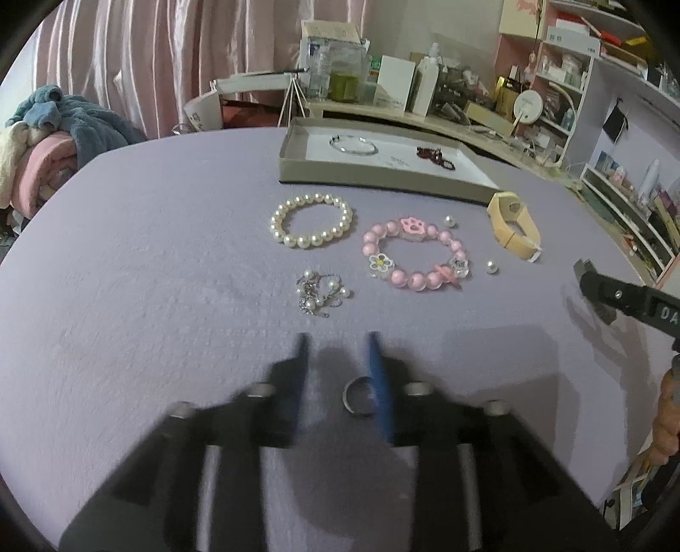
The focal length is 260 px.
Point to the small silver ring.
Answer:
[359, 396]

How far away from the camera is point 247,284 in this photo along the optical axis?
0.159 meters

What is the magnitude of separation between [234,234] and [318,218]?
0.229 feet

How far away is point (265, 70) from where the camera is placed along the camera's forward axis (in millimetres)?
727

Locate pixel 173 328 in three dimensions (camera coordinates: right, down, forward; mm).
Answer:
(-98, 30, 130)

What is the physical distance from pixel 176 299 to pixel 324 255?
0.350ft

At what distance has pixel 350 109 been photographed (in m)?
0.624

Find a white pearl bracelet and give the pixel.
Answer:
(313, 226)

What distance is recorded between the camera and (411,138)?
38.7 cm

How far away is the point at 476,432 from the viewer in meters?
0.067

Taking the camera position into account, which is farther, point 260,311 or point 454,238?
point 454,238

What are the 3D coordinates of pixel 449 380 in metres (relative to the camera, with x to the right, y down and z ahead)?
(0.062, 0.058, 0.129)

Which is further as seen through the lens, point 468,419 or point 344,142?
point 344,142

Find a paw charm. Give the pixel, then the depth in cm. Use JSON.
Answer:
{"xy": [413, 227], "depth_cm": 20.9}

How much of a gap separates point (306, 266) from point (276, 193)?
0.330ft

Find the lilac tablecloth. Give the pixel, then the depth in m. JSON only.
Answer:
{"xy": [149, 276], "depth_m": 0.152}

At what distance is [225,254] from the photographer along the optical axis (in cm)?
17.5

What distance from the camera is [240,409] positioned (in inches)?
2.93

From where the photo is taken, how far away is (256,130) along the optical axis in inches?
14.65

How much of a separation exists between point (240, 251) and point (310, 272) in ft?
0.182

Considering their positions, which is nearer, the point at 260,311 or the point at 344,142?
the point at 260,311
